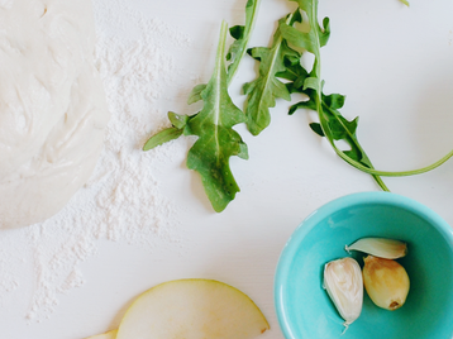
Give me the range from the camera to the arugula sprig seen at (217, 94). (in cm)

43.7 cm.

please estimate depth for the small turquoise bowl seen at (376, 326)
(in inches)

16.8 in.

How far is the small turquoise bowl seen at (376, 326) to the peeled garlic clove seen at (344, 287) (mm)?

24 mm.

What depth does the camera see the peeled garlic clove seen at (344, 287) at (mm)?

420 mm.

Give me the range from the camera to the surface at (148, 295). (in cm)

44.3 cm.

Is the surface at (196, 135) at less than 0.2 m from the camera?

No.

